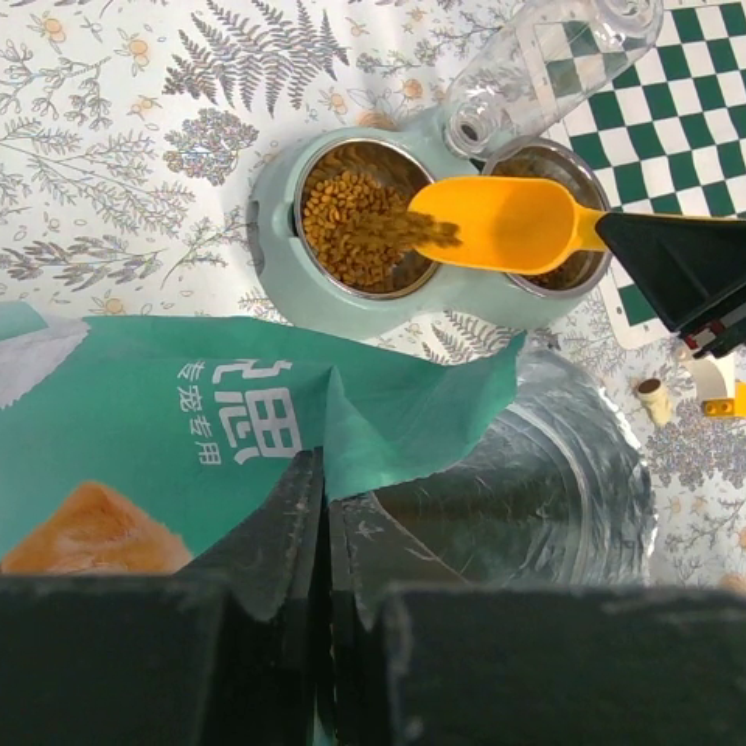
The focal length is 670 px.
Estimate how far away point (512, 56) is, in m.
0.429
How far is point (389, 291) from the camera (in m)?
0.500
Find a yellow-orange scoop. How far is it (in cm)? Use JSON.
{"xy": [526, 224], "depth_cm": 42.4}
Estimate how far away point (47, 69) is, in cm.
45.9
